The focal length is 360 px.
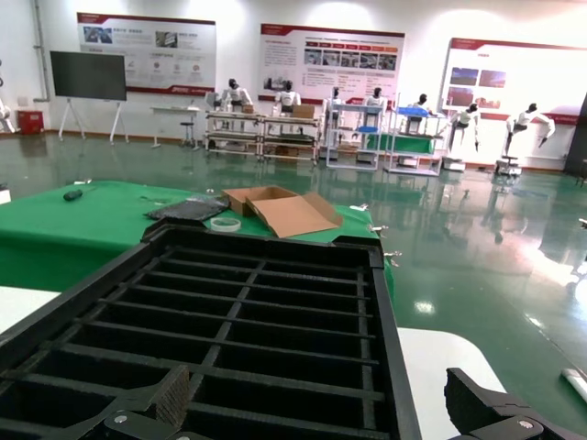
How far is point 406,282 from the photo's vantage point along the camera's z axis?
103.63 inches

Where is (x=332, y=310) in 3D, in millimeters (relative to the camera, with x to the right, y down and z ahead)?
(44, 104, 424)

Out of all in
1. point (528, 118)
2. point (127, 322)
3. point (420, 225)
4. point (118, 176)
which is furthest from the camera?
point (528, 118)

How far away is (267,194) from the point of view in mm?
1423

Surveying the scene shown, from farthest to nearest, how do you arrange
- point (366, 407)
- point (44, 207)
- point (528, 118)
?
point (528, 118) > point (44, 207) > point (366, 407)

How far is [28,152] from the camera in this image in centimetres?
540.6

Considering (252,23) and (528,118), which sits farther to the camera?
(252,23)

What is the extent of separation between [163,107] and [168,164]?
2001 millimetres

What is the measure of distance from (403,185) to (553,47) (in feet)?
12.90

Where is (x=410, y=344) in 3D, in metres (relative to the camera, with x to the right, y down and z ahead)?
(0.186, 0.197, 0.580)

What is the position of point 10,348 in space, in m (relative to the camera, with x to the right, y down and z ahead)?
(-0.230, 0.102, 0.287)

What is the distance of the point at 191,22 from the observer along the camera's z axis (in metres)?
6.49

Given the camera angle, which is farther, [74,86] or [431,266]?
[74,86]

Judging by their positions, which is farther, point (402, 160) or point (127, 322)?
point (402, 160)

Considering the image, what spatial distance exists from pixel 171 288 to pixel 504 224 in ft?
14.87

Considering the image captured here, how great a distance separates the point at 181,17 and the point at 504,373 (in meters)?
7.19

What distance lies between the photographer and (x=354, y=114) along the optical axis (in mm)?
6406

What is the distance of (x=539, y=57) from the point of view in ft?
20.16

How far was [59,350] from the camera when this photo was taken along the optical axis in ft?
1.02

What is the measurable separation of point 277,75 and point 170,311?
7.00 meters

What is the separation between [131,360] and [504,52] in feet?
24.94

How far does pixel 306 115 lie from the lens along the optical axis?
6.34 metres

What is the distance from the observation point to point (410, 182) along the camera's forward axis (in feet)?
18.87
